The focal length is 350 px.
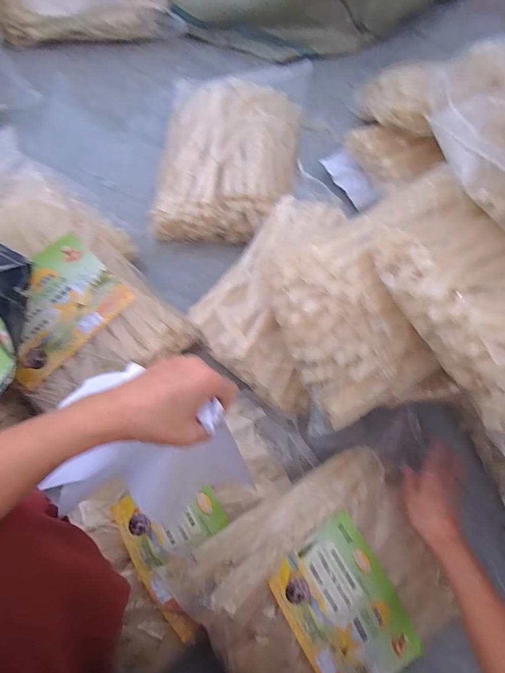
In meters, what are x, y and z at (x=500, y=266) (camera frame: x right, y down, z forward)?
(0.297, -0.084, 0.425)

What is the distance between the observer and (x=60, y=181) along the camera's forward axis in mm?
692

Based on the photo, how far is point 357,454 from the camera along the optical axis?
533 millimetres

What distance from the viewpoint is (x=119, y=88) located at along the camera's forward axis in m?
0.839

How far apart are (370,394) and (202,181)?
0.490 m

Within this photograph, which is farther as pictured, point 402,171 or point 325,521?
point 402,171

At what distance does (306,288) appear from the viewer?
0.480 m

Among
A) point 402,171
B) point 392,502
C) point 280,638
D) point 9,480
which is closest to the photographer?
point 9,480

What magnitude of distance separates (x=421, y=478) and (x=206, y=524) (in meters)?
0.309

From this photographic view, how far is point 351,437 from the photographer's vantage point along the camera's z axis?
0.627 meters

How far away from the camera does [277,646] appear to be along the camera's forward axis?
0.434 metres

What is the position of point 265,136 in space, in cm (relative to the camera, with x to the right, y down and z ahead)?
(2.6, -39.5, 69.7)

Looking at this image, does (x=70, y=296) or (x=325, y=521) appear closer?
(x=325, y=521)

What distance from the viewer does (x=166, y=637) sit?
1.595ft

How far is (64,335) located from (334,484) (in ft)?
1.480

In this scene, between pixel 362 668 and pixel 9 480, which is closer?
pixel 9 480

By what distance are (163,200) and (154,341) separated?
11.29 inches

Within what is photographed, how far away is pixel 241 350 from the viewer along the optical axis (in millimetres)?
560

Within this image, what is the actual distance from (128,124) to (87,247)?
1.476 feet

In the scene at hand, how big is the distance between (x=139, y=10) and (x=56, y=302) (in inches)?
27.58

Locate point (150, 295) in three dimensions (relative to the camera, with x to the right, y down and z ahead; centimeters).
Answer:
(-16.8, -6.7, 58.0)

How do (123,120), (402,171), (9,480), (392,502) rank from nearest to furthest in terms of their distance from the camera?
1. (9,480)
2. (392,502)
3. (402,171)
4. (123,120)

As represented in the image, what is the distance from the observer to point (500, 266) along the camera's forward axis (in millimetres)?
425
